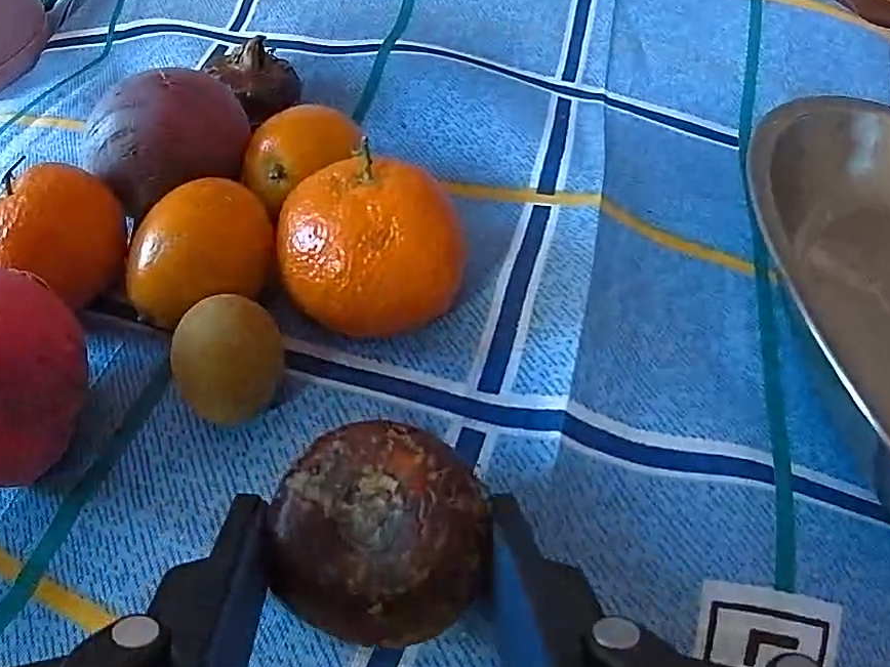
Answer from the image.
> Is the pixel column number of the red radish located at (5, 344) lower than that of the image's centre column?
Yes.
> To swap the brown fruit located at (381, 520) and the red radish, which way should someone at the camera slide the red radish, right or left?
Right.
> Tearing strips off a print of this image starting at its top, which of the red radish or the brown fruit located at (381, 520) is torn away first?
The red radish.
> In a horizontally flipped print of this photo, which half, left or right, should you tell a friend to check for the part of the blue checked cloth located at (580, 68)?
Left.
